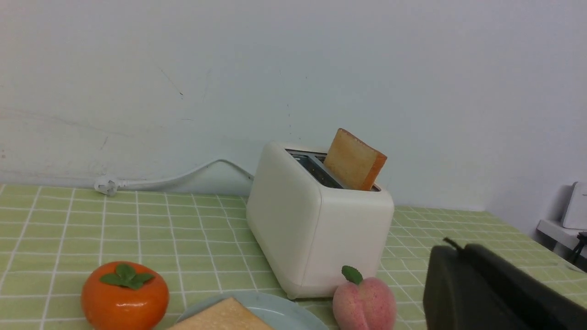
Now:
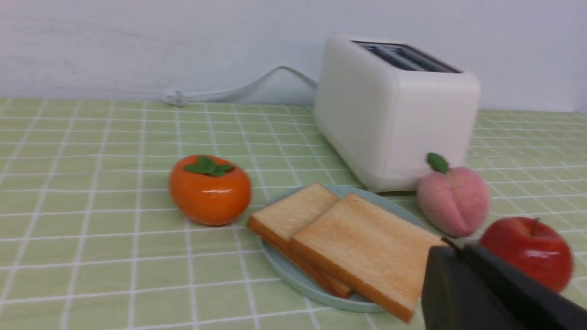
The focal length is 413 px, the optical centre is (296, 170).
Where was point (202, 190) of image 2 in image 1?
[115, 304]
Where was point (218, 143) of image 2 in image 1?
[143, 239]
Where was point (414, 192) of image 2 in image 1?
[330, 299]
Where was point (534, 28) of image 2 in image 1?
[445, 140]
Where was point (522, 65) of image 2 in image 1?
[436, 170]
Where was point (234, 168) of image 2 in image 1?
[153, 278]
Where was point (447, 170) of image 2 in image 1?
[360, 281]
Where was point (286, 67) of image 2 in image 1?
[225, 160]
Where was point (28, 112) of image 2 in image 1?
out of view
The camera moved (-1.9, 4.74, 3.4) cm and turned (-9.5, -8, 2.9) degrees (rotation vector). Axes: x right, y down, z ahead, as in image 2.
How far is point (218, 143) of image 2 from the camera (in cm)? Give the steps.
Match in image 1: (143, 239)
Lens distortion: small
Corrected for the turn = (143, 239) rotated by (9.5, 8, -2.9) degrees = (209, 174)
Shift in y = 174 − 143 = 31 px
Pixels from centre = 174 − 170 = 4 px
Depth = (focal length × move down − pixels from centre × move ahead) ÷ shift = (413 × 4.74 − 4 × 3.4) ÷ 31 = (1957.62 − 13.6) ÷ 31 = 1944.02 ÷ 31 = 62.7 cm
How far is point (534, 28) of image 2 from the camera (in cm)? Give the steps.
Match in image 1: (445, 140)
Lens distortion: small
Corrected for the turn = (445, 140) rotated by (9.5, 8, -2.9) degrees = (516, 55)
Shift in y = 55 − 28 = 27 px
Pixels from centre = 55 − 170 = -115 px
Depth = (focal length × move down − pixels from centre × move ahead) ÷ shift = (413 × 4.74 − (-115) × 3.4) ÷ 27 = (1957.62 − (-391)) ÷ 27 = 2348.62 ÷ 27 = 87.0 cm
